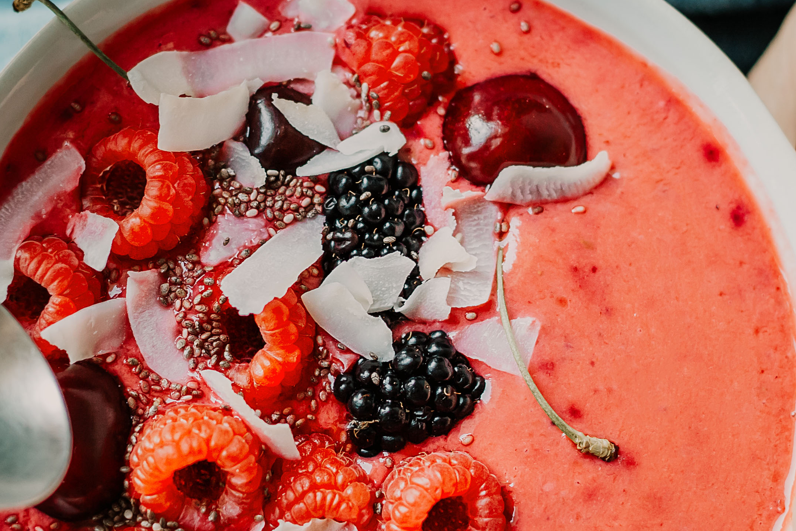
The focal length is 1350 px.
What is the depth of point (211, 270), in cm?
22.4
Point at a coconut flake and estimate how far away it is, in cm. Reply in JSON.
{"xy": [232, 65], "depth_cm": 22.6}
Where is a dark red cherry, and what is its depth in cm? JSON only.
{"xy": [91, 444], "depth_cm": 21.7}
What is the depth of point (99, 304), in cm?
21.8
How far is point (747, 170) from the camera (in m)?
0.223
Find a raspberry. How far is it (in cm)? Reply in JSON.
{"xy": [198, 468], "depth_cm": 22.2}
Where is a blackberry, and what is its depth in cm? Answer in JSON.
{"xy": [408, 393], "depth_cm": 21.5}
